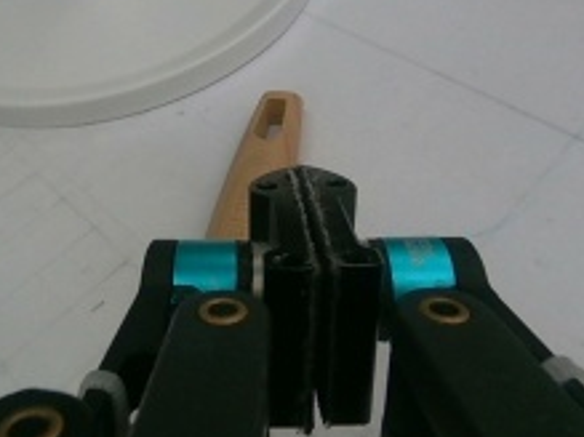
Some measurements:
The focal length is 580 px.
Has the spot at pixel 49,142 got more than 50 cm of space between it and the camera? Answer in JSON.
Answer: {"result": false}
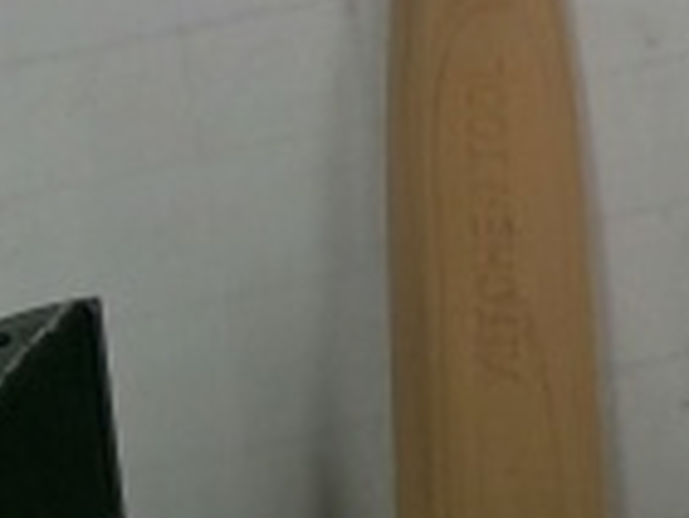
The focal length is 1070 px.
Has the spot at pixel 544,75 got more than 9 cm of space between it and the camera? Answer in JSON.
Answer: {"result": true}
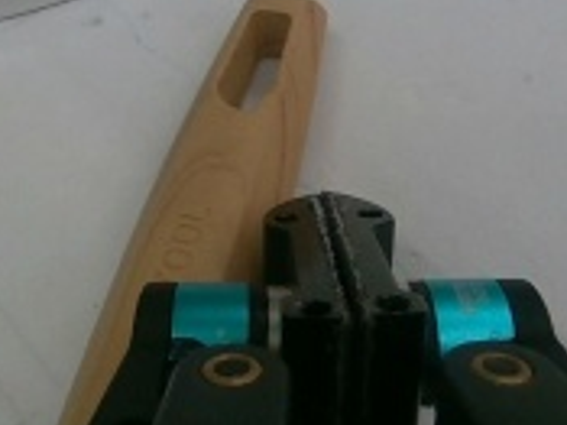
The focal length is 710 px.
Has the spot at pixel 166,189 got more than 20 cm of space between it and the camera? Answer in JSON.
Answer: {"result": false}
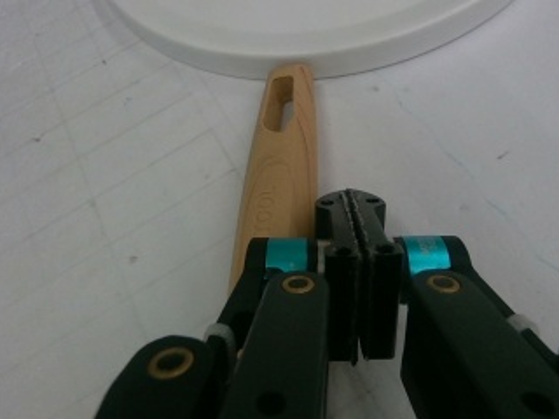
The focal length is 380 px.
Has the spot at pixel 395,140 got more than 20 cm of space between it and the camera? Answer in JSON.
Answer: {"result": false}
